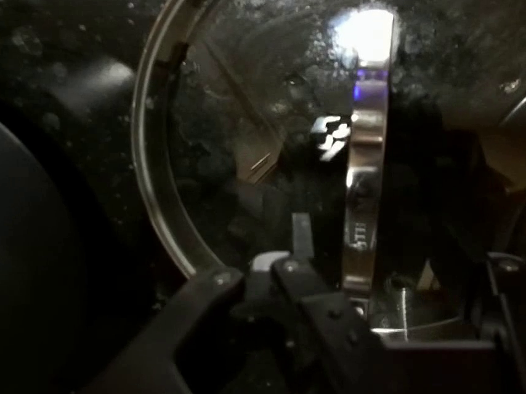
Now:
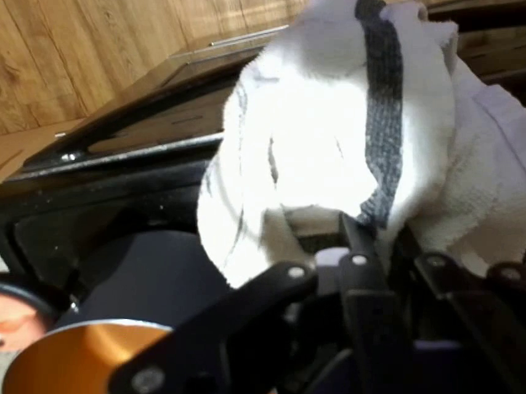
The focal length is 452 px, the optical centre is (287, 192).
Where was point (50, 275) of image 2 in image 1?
out of view
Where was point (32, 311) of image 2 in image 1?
out of view
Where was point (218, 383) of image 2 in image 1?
on the gripper
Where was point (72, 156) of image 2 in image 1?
out of view
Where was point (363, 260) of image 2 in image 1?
on the gripper
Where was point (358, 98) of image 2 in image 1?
out of view
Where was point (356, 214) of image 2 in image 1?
moved
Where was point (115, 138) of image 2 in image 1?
out of view
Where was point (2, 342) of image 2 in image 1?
out of view
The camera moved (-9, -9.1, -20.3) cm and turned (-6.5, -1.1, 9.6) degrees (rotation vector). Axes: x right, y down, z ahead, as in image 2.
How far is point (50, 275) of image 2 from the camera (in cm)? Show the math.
In image 1: out of view, so can't triangulate
Depth by eye ≈ 48.2 cm
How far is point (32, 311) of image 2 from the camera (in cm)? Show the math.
In image 1: out of view, so can't triangulate
Depth by eye ≈ 29.3 cm
